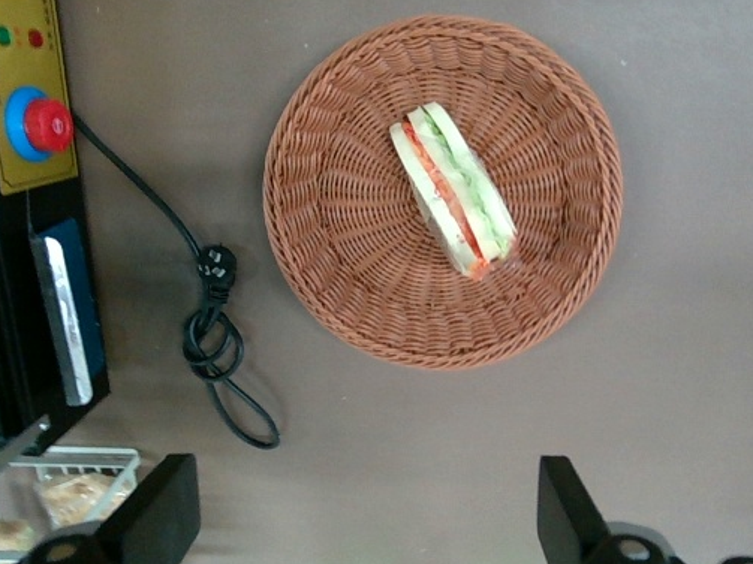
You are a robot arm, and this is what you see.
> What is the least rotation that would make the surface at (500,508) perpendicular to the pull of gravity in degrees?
0°
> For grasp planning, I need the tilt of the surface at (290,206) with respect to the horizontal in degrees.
60°
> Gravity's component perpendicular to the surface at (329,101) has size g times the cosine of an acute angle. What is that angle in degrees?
61°
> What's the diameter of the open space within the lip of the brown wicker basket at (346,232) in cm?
27.2 cm
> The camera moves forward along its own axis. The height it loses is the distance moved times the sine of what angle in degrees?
69°
